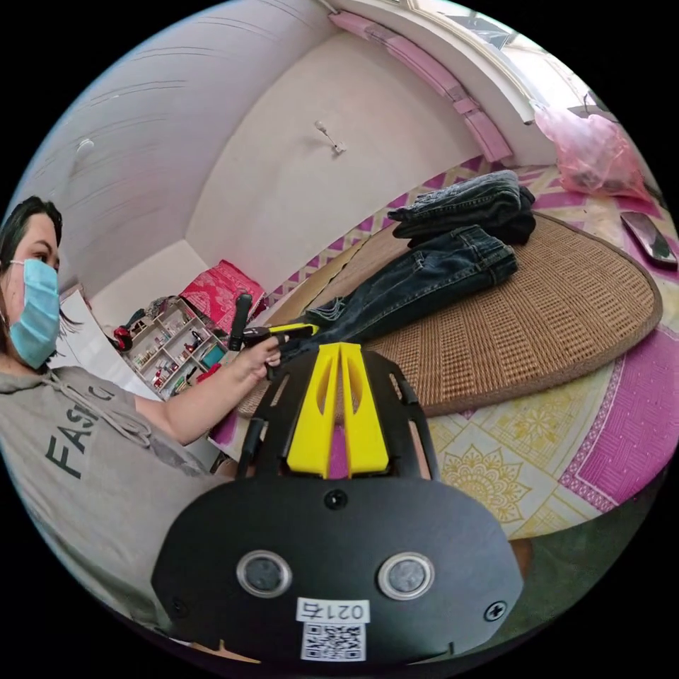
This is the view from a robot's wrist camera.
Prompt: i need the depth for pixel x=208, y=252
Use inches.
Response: 124.9 inches.

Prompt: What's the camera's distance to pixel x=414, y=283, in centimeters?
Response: 32.8 centimeters.

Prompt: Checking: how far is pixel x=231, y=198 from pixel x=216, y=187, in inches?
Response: 16.6 inches.

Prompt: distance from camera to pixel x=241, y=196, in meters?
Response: 2.205 meters.

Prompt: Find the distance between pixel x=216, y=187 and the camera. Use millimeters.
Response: 2163 millimeters.

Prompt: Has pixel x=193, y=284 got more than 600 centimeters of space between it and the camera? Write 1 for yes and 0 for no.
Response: 0

